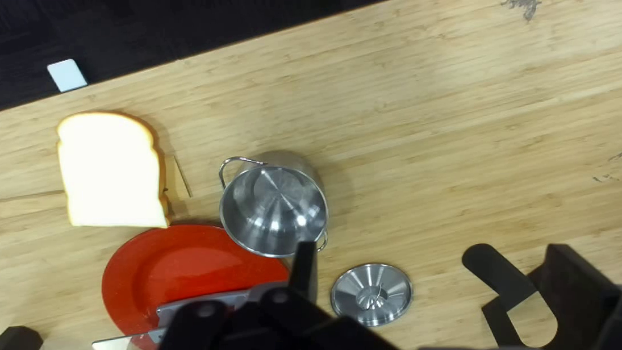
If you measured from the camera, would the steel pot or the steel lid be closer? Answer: steel pot
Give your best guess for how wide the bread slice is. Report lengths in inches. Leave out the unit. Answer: 4.4
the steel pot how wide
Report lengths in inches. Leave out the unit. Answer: 4.8
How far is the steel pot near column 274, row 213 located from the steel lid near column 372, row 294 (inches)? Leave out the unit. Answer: 7.7
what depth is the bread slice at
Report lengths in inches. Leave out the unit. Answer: 18.6
